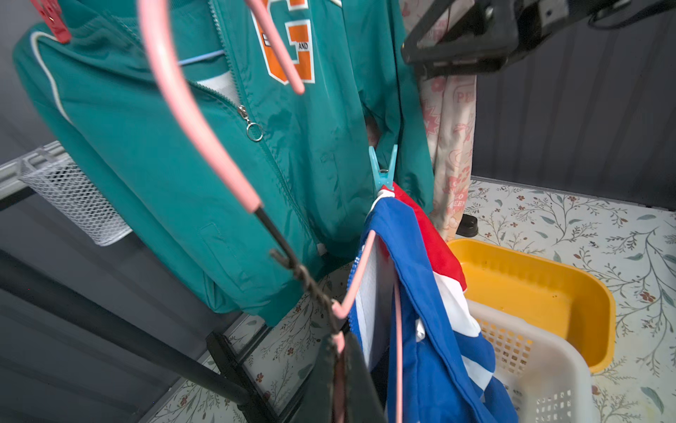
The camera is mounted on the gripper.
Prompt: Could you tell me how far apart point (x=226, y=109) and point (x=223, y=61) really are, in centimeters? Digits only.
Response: 5.0

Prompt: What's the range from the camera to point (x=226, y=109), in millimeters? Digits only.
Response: 283

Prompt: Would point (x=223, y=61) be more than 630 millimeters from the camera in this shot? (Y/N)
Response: N.

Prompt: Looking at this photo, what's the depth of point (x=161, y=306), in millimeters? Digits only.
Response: 497

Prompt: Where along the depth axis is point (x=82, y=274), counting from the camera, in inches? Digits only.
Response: 15.6

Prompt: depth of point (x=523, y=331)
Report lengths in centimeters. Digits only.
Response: 31.4

